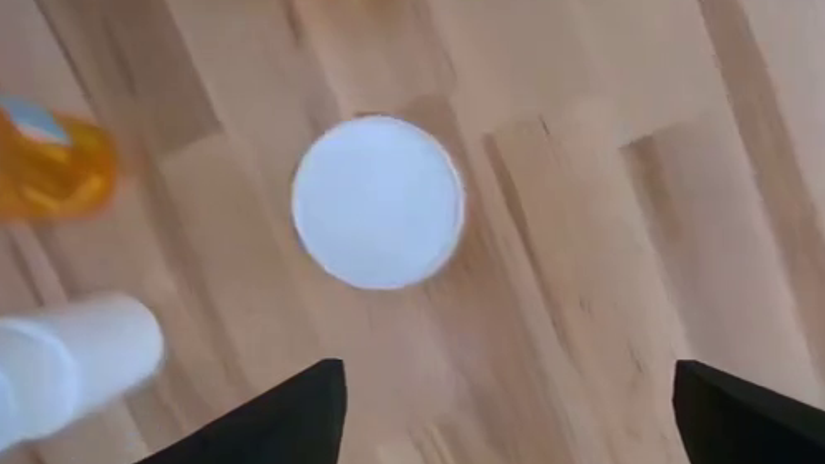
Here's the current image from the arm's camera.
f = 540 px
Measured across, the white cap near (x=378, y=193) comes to 0.044m.
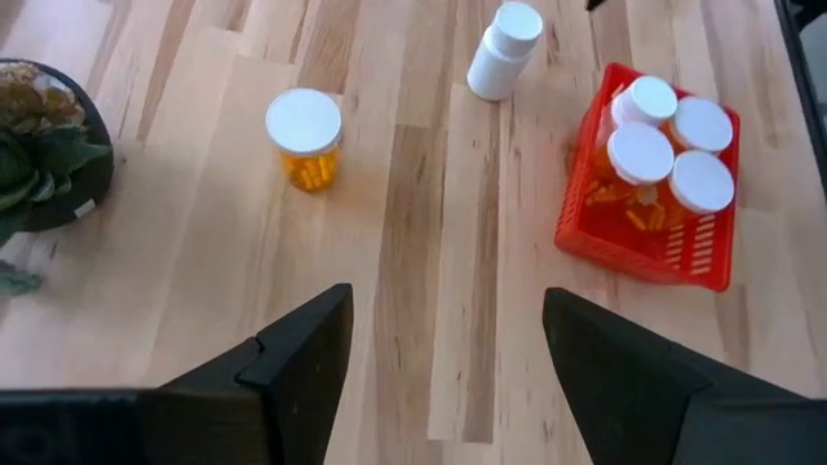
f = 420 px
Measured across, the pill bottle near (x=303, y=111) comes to 0.038m.
